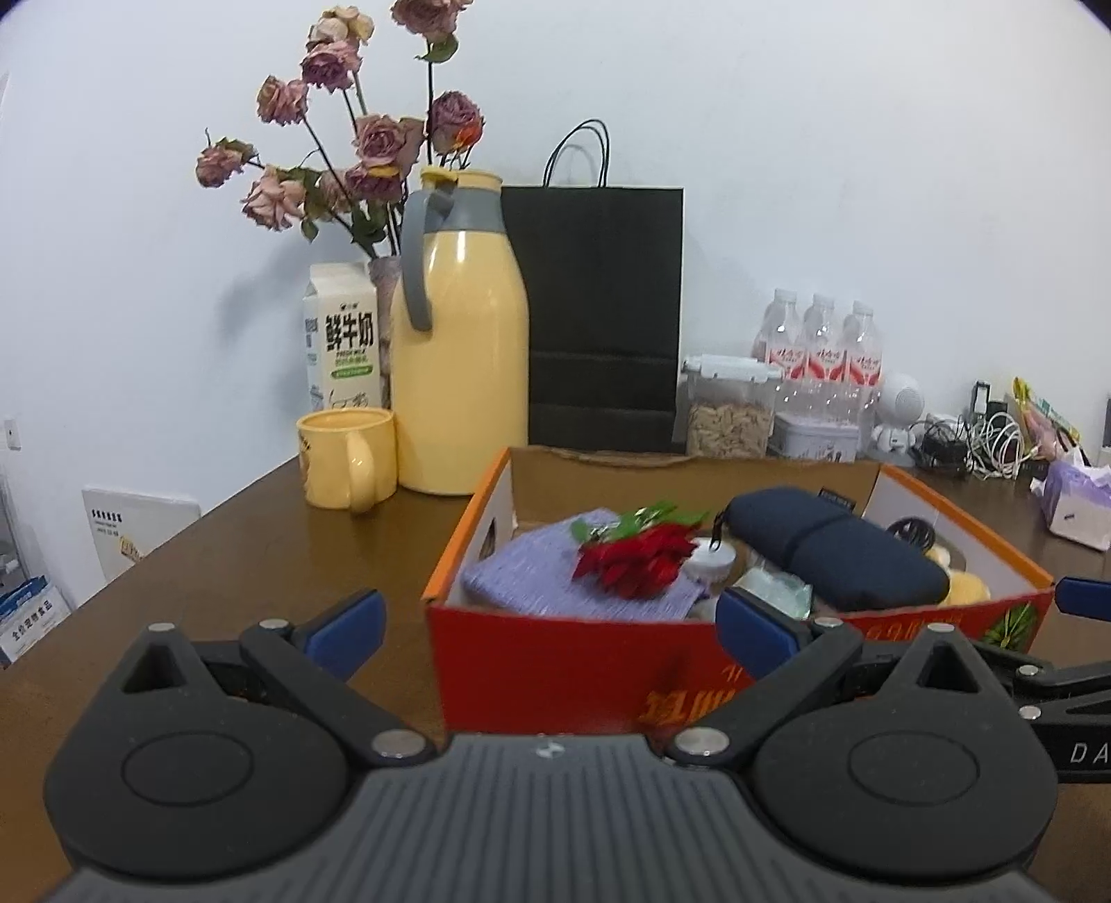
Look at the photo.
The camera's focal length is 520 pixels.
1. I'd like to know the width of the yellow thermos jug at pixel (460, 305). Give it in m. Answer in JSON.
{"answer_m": 0.130}
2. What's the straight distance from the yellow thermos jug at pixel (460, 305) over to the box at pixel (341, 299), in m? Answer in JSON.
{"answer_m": 0.178}
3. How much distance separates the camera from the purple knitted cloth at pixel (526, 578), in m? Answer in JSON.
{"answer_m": 0.237}
